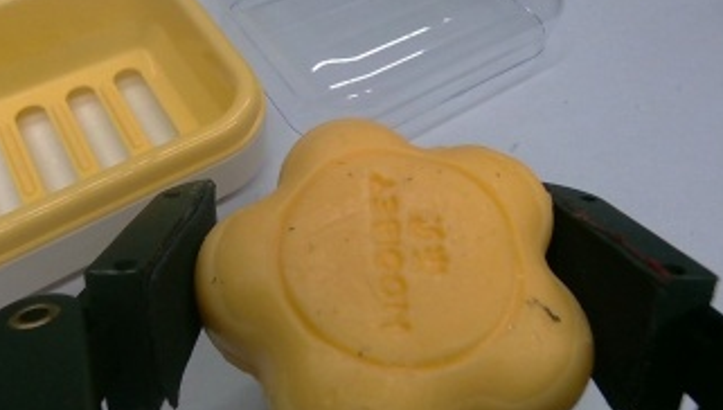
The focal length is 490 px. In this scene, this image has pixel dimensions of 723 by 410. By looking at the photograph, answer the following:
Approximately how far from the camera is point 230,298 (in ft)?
0.223

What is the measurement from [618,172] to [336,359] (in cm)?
16.1

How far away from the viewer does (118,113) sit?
16.1cm

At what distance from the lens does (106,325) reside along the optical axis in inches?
2.50

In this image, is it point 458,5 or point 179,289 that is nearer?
point 179,289

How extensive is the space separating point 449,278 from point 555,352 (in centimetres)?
1.6

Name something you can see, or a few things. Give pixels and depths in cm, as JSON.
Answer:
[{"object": "yellow soap dish", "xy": [16, 127], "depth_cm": 15.4}, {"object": "flower-shaped orange soap", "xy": [393, 280], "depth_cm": 6.6}]

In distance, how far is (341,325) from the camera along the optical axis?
0.208 ft

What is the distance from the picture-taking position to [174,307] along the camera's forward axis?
71 mm

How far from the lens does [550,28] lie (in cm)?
22.4

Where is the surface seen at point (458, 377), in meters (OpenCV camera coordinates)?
(0.012, 0.021, 0.062)

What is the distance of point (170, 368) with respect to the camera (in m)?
0.069

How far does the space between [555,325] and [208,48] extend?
0.128 meters

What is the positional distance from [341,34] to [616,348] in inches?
6.58

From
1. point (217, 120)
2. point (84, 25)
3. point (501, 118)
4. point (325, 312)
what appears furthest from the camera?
point (501, 118)

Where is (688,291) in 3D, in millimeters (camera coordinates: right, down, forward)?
(43, 11, 68)

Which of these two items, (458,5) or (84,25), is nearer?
(84,25)

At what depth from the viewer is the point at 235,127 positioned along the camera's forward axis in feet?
0.435
